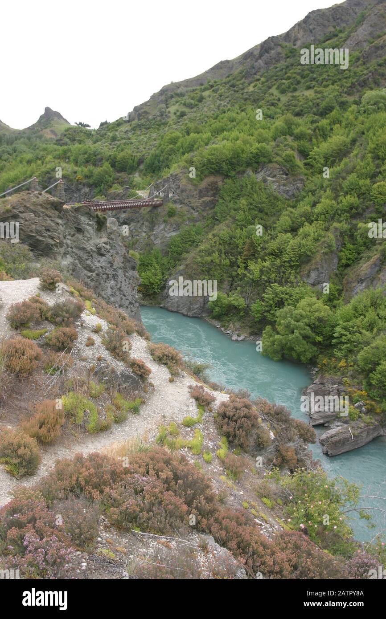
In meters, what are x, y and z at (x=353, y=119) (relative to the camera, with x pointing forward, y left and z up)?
(42.59, -19.46, 23.02)

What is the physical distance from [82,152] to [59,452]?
64.4 m

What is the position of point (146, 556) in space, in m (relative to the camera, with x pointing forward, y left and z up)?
(5.06, 0.67, -3.56)

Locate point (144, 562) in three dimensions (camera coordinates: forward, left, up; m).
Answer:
(4.76, 0.65, -3.42)

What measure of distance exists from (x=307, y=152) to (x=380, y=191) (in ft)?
53.5

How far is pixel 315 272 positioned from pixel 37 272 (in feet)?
81.8

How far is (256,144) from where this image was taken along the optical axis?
44094mm

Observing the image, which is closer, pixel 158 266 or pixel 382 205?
pixel 382 205

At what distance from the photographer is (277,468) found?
33.1 feet

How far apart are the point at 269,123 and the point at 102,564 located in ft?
182

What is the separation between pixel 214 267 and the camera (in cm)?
3997

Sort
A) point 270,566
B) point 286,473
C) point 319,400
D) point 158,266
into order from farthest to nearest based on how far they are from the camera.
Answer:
1. point 158,266
2. point 319,400
3. point 286,473
4. point 270,566

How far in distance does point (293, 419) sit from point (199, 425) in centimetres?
494

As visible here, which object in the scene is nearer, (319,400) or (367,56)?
(319,400)

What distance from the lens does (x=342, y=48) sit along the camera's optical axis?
54469mm

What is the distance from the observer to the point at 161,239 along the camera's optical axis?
147 ft

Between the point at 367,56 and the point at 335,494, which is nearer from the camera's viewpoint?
the point at 335,494

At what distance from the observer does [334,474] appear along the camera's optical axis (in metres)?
16.3

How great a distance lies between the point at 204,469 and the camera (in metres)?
9.30

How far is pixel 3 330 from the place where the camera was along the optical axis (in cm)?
1062

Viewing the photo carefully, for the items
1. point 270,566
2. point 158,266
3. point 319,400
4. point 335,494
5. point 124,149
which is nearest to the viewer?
point 270,566

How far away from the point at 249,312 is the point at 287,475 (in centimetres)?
2546

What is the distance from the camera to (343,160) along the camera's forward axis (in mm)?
38281
